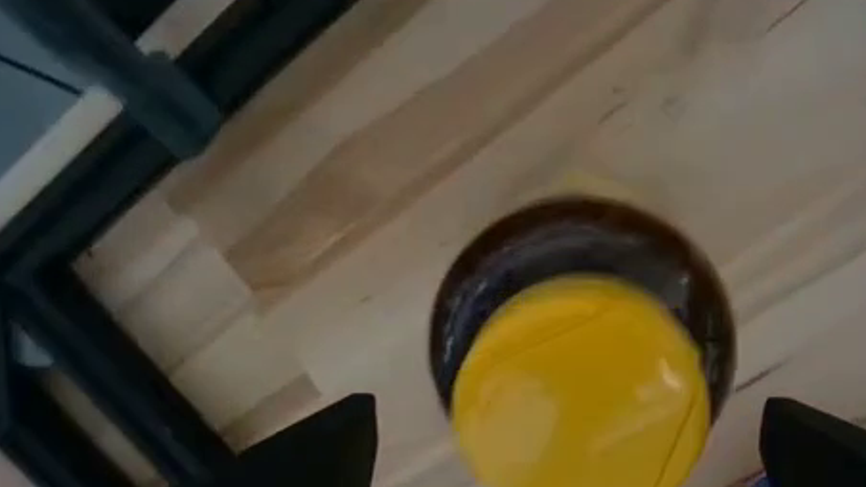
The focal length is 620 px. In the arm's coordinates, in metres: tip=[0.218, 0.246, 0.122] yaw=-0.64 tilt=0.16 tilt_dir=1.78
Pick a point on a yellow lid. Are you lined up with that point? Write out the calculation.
Yellow lid: at (579, 397)
Where the gripper would land: (582, 430)
Gap right in the picture ≈ 0.000 m
Gap up in the picture ≈ 0.007 m
Picture right, in the arm's axes = (cos(yaw), sin(yaw)) = (cos(-0.64), sin(-0.64)) = (0.802, -0.597)
Picture up, in the arm's axes = (-sin(yaw), cos(yaw)) = (0.597, 0.802)
Move = gap right * picture right + gap up * picture up = 0.000 * (0.802, -0.597) + 0.007 * (0.597, 0.802) = (0.004, 0.006) m
Target = tip + move = (0.218, 0.246) + (0.004, 0.006) = (0.222, 0.252) m
Distance to move = sqrt(0.004^2 + 0.006^2) = 0.007 m
Lined up (within 0.02 m)? 0.007 < 0.02, so yes
